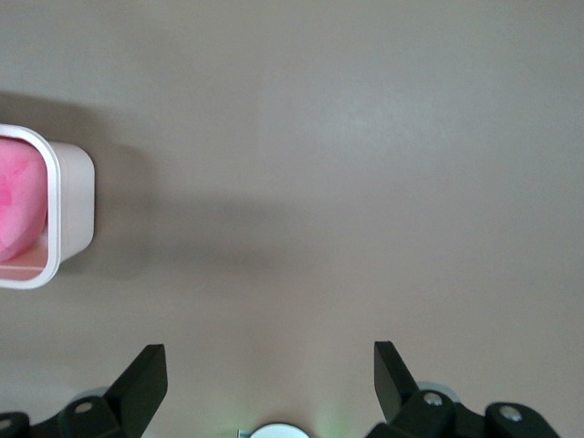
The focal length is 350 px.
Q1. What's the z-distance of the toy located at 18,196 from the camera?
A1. The toy located at 18,196 sits 20 inches from the camera.

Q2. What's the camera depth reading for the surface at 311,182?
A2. The surface at 311,182 is at a depth of 24 inches.

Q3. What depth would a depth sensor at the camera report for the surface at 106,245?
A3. The surface at 106,245 is at a depth of 26 inches.

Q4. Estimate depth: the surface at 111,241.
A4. From where the picture was taken, the surface at 111,241 is about 26 inches away.

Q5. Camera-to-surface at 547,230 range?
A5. The distance between the lens and the surface at 547,230 is 24 inches.

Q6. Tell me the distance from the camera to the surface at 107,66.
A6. The distance from the camera to the surface at 107,66 comes out to 23 inches.

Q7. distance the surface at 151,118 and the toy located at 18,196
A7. The toy located at 18,196 lies at a distance from the surface at 151,118 of about 9 inches.

